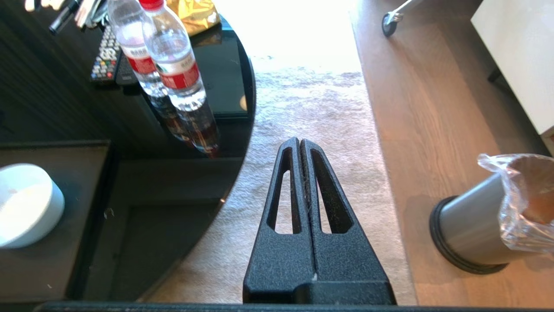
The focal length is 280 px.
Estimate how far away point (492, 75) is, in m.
1.148
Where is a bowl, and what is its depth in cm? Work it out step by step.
Pixel: (25, 206)
Edge pixels: (32, 164), (32, 243)
Apparent size = 243 − 164 = 79 px
Physical size ≈ 11.8 cm
Depth = focal length × physical size ÷ apparent size = 280 × 11.8 ÷ 79 = 41.8 cm
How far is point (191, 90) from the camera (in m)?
0.484
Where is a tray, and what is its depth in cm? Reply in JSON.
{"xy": [52, 264], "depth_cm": 37.8}
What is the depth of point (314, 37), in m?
1.274
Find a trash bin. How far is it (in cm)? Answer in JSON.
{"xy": [476, 229], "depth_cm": 72.5}
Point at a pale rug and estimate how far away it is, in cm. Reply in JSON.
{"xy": [311, 112], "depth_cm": 106.4}
